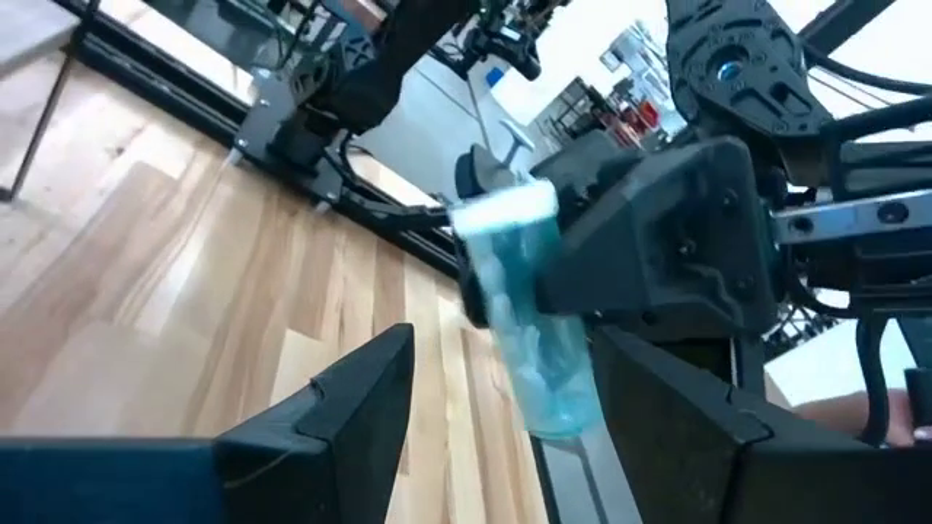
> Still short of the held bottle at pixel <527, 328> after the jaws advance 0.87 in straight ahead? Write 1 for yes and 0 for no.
0
